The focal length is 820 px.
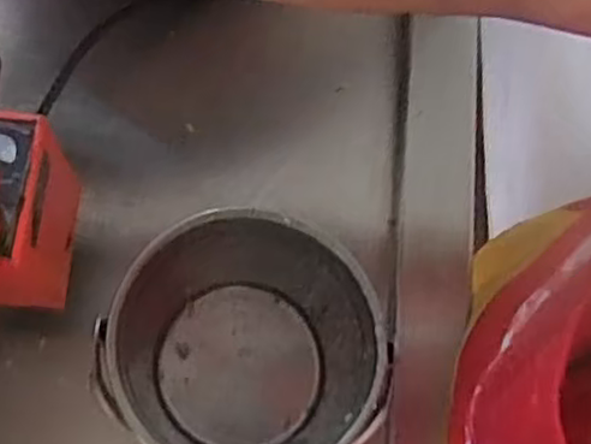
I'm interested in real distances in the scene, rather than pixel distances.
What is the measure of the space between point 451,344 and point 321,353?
23.6 cm

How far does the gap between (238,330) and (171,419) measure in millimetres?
71

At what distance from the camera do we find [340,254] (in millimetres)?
426

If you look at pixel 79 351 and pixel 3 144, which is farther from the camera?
pixel 79 351

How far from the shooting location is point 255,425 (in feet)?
1.737

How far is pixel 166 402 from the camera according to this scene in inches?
20.59

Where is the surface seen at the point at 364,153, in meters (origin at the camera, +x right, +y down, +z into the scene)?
(0.049, -0.049, 0.596)

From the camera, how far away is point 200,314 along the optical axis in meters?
0.542

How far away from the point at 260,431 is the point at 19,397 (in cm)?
15.5

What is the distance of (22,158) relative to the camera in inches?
15.01

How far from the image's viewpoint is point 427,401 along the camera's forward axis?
0.707 metres

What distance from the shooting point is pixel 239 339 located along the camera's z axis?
21.38 inches

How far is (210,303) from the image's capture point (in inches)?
21.41

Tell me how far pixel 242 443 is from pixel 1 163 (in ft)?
0.800

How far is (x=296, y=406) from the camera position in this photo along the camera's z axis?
536 millimetres

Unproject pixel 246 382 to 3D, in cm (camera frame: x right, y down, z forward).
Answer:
(-3.2, 10.3, 53.8)

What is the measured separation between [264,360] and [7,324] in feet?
0.554

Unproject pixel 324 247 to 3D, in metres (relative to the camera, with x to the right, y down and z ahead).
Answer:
(0.015, 0.013, 0.429)

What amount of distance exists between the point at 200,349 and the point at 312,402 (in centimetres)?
8.0

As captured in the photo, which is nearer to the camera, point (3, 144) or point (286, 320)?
point (3, 144)
